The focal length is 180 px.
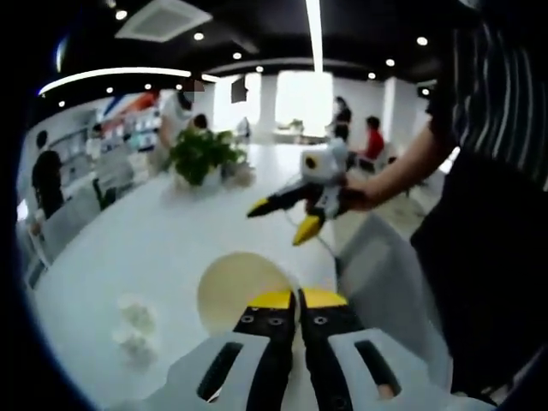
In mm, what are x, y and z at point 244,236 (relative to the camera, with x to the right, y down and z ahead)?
(-149, 79, 542)

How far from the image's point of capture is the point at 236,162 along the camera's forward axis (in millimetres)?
831

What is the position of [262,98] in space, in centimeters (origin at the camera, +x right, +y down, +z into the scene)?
(-91.9, -336.1, 464.5)

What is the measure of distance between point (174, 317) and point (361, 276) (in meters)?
0.435

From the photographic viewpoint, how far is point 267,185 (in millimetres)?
905

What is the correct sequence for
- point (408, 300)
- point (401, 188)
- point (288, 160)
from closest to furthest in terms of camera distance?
point (408, 300), point (401, 188), point (288, 160)

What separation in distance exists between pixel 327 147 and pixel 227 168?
695 millimetres

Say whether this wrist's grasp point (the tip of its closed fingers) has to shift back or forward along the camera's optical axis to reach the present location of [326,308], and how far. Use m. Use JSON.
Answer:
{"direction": "back", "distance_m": 0.036}

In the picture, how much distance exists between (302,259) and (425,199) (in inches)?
131.91

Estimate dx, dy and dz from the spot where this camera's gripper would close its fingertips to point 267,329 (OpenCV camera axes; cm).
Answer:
(-1.0, 0.5, -5.2)

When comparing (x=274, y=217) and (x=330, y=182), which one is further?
(x=274, y=217)

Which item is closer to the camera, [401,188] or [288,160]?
[401,188]

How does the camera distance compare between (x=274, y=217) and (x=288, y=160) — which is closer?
(x=274, y=217)

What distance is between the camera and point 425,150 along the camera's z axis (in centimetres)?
26.9

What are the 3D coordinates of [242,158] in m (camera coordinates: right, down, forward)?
(-0.248, -0.256, 0.850)

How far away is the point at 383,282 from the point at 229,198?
26.44 inches

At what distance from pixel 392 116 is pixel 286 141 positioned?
3.054m

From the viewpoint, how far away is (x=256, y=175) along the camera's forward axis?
102.6 cm

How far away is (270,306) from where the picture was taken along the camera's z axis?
94 mm

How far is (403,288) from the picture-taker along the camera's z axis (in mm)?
262

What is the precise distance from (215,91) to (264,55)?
2.136 m

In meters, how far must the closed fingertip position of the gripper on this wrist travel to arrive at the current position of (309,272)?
0.327

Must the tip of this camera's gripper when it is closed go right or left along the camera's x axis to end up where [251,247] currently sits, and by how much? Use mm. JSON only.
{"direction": "left", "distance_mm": 116}

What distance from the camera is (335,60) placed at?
3.382m

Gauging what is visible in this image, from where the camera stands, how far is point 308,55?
3.332 meters

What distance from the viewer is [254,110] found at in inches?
189.93

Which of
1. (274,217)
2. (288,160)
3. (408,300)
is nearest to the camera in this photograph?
(408,300)
